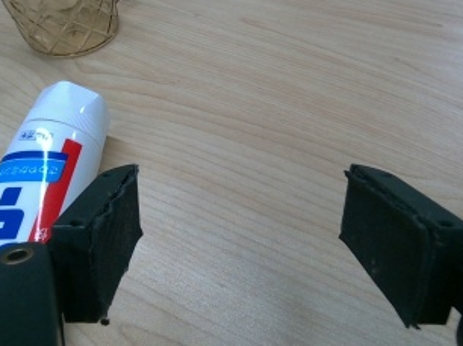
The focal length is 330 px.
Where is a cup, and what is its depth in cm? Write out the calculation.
Pixel: (62, 17)
Opposite edges: (14, 20), (118, 20)
Apparent size = 118 - 14 = 104 px
True size: about 6.9 cm
Depth = focal length * true size / apparent size = 330 * 6.9 / 104 = 21.9 cm
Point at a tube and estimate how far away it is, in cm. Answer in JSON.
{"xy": [36, 180], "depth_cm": 13.3}
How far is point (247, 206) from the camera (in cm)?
16.2
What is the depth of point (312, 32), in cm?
24.5
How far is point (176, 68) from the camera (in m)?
0.22
